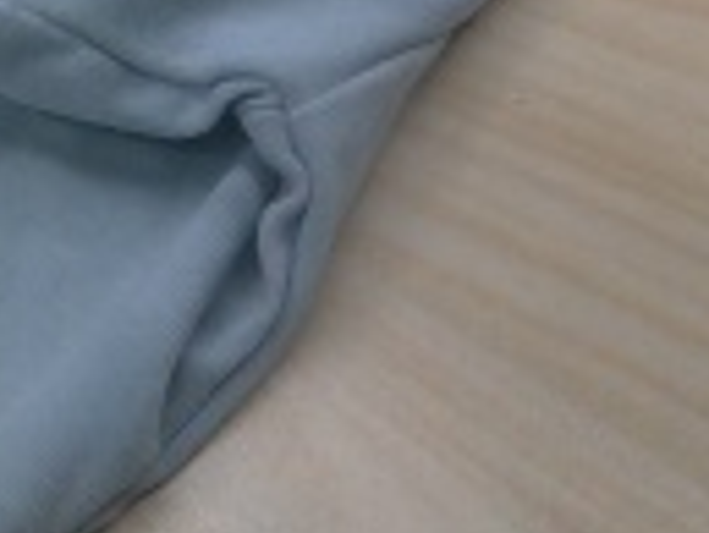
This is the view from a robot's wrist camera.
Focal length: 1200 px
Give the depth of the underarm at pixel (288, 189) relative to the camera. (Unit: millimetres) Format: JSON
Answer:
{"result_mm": 139}
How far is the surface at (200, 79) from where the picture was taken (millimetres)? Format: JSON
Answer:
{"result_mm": 140}
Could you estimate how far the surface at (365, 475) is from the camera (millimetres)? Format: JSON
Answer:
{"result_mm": 134}
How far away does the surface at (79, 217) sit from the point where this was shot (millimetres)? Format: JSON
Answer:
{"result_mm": 144}
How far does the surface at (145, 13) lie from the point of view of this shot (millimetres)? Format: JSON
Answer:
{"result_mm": 139}
